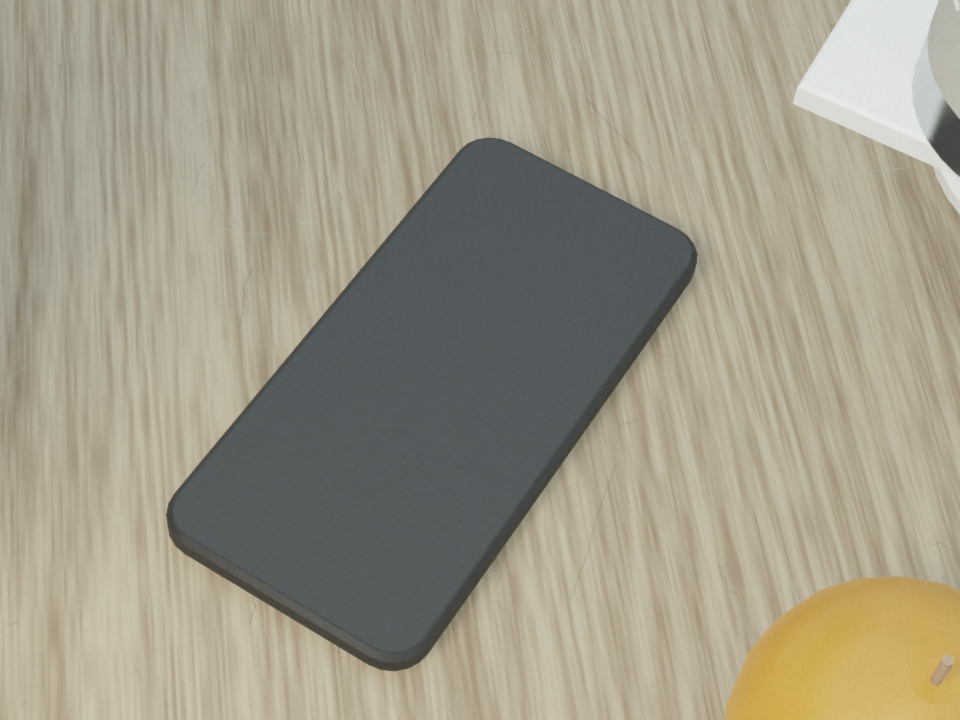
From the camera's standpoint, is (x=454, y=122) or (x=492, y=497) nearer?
(x=492, y=497)

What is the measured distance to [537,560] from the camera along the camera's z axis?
1.706 feet

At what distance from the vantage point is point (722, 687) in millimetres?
503

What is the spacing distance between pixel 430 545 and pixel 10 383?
0.406ft

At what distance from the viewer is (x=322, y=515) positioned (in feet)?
1.685

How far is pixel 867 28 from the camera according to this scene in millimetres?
486

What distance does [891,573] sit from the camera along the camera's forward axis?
0.525 meters

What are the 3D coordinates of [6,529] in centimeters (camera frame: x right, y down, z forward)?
(-12.1, 4.3, 51.5)

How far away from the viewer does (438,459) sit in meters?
0.525

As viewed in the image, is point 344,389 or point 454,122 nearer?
point 344,389

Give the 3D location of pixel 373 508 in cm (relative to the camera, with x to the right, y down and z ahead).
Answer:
(-2.7, 3.8, 51.6)

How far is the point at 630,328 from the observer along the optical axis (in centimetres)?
55.3

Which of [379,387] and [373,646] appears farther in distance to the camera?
[379,387]

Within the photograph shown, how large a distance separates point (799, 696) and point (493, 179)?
20.2 cm

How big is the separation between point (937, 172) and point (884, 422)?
3.55 inches

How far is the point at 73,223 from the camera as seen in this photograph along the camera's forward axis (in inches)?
22.45

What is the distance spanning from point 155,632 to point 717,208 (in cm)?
20.7

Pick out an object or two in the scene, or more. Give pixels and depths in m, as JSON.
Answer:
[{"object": "phone", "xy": [432, 402], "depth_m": 0.535}]
